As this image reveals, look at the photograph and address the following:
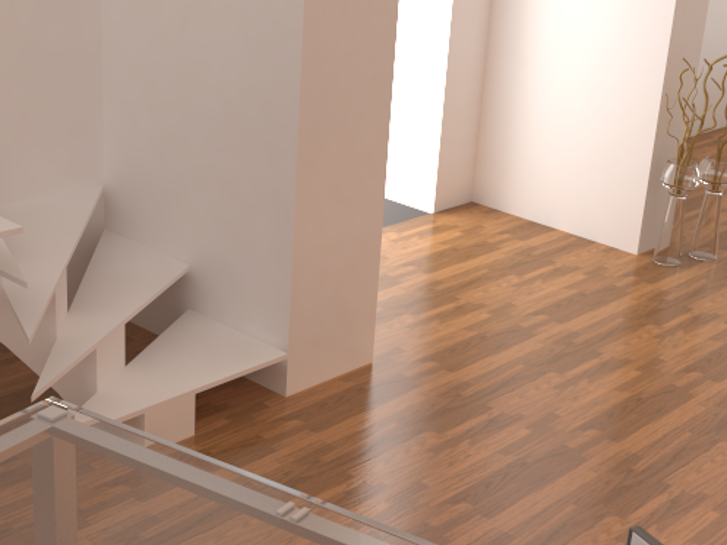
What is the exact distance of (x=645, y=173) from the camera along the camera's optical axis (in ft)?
22.0

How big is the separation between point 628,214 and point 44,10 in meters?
3.24

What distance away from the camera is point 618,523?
4285mm

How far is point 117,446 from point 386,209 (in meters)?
5.20

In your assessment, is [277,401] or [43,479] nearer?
[43,479]

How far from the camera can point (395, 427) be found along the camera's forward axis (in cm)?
484

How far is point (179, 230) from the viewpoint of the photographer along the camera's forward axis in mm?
5235

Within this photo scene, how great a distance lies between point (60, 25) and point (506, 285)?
2435 millimetres

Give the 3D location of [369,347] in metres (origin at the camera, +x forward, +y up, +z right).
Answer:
(5.33, -0.31, 0.03)

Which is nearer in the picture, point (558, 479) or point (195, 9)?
point (558, 479)

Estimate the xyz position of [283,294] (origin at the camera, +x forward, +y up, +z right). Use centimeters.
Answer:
(490, -8, -30)

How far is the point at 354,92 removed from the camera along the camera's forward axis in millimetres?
4810

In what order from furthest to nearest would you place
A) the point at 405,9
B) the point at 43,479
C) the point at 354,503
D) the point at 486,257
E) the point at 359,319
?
the point at 405,9 → the point at 486,257 → the point at 359,319 → the point at 354,503 → the point at 43,479

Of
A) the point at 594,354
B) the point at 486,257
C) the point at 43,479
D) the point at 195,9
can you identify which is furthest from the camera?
the point at 486,257

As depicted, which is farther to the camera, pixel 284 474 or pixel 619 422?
pixel 619 422

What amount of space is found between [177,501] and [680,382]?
3072 millimetres

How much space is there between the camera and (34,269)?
4555 mm

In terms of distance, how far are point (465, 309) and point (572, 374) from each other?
770 mm

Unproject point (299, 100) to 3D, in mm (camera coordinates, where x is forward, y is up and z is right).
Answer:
(4607, 607, -225)

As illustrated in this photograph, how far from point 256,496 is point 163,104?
2574 mm

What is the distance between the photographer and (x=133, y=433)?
10.2 ft

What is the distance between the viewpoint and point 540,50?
698cm

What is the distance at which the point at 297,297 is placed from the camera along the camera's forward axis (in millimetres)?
4903
